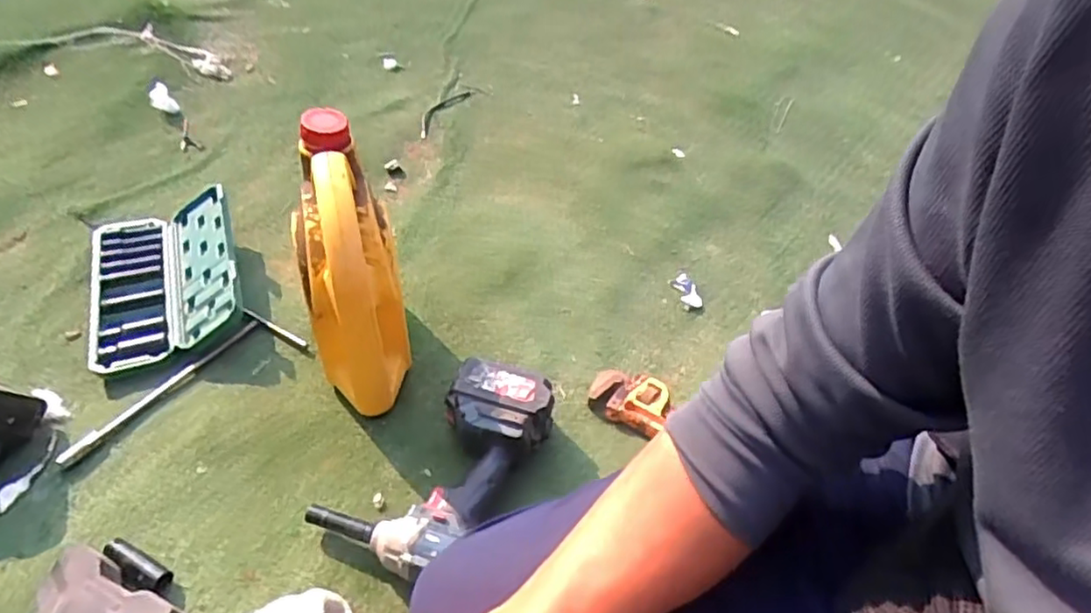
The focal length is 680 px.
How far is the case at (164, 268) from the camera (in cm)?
96.9
